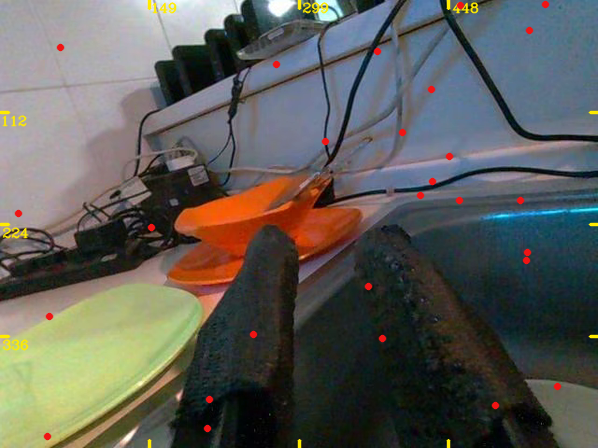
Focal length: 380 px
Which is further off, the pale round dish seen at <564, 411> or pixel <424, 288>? the pale round dish seen at <564, 411>
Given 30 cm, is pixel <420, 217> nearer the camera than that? no
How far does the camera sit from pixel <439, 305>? about 6.5 cm
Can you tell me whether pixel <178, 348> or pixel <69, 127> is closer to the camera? pixel <178, 348>
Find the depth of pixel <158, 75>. about 81.9 cm
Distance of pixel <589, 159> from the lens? about 36.5 cm
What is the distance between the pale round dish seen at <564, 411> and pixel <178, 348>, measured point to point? about 30.5 cm
